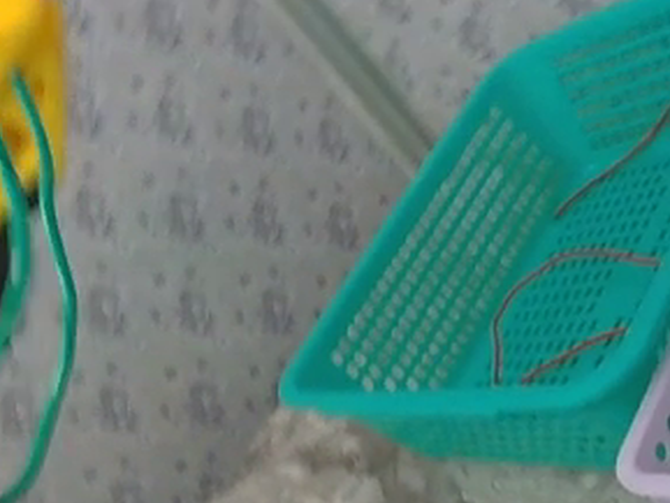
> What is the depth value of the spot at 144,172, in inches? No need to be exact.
About 32in
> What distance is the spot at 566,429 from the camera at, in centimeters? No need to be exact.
About 44cm
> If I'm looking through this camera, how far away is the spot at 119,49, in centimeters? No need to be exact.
About 81cm
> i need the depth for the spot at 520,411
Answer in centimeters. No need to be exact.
About 40cm
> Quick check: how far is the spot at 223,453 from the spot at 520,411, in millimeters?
About 487mm
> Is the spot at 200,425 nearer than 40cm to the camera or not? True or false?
False
